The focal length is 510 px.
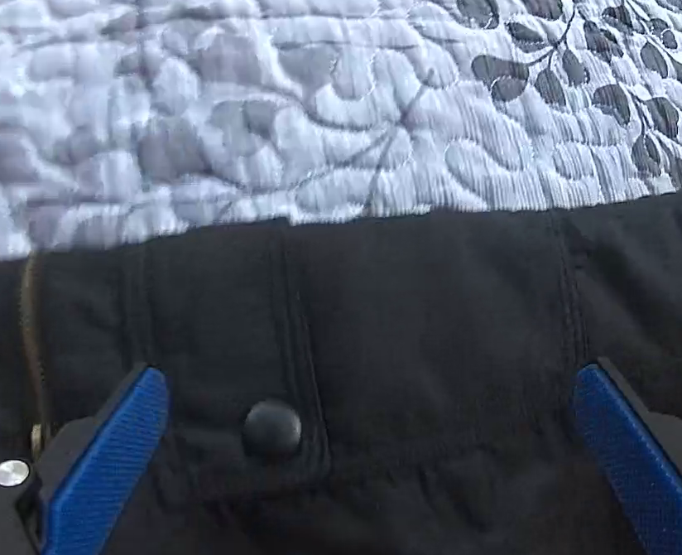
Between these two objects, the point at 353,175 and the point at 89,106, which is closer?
the point at 89,106

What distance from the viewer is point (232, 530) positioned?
0.16 meters

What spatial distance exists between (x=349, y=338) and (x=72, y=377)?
100 mm

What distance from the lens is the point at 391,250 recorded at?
0.18 metres

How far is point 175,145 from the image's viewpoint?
17.8 cm

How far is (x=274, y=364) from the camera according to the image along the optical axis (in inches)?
6.69

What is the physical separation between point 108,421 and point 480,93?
0.669 ft

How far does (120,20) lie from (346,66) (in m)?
0.10

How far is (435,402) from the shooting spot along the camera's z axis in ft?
0.58

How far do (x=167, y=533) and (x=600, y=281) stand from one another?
0.20 meters

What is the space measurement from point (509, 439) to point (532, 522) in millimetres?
40

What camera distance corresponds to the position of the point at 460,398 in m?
0.18

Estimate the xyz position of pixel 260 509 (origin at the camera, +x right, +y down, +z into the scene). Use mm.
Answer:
(-29, 82, 165)

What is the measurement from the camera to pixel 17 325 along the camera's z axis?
15.8 centimetres

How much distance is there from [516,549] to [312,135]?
188 millimetres

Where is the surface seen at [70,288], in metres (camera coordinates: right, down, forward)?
(-0.096, 0.006, 0.163)

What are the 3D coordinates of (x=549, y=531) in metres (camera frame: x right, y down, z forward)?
(0.083, 0.108, 0.179)

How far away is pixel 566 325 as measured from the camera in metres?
0.19

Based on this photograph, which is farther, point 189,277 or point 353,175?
point 353,175

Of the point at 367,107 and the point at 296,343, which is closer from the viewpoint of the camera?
the point at 296,343

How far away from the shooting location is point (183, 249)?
17.2 cm
